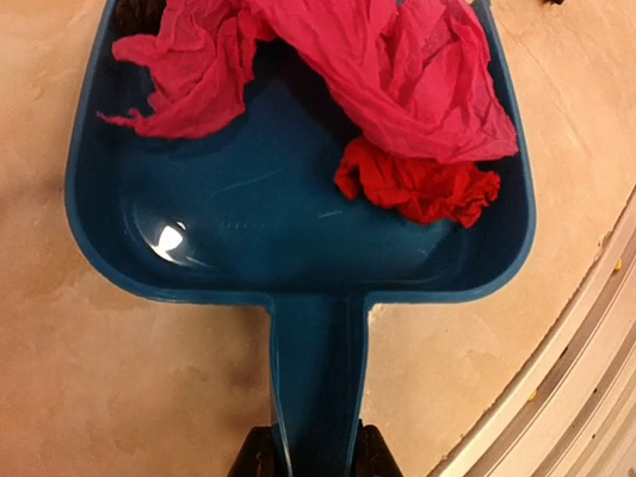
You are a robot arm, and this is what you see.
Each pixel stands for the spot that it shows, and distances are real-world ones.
Q: Now find how far the point at (129, 129) is from the point at (288, 18).
A: That's roughly 0.053 m.
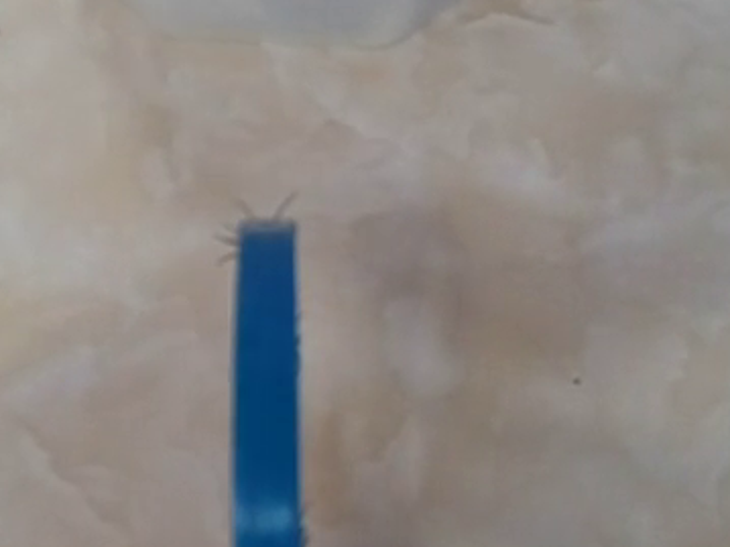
Q: Now find how far the point at (373, 466) is from the point at (41, 104).
A: That's roughly 0.131 m.
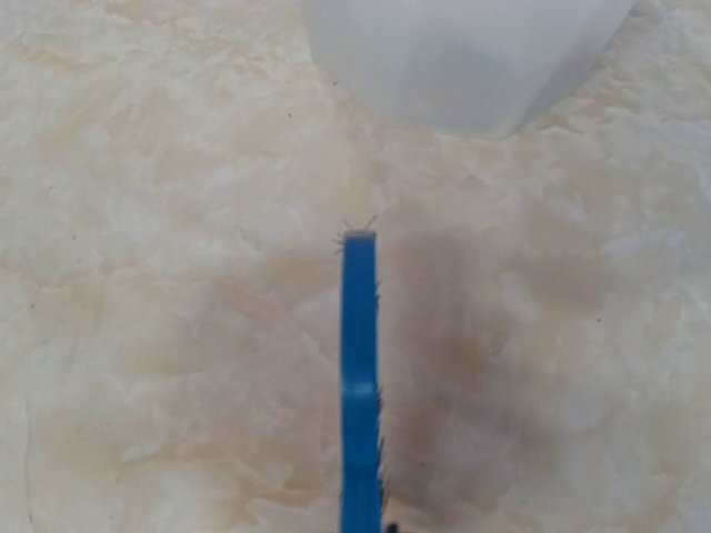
Q: Now find how far the point at (630, 268) is from the point at (131, 174).
A: That's roughly 0.250 m.
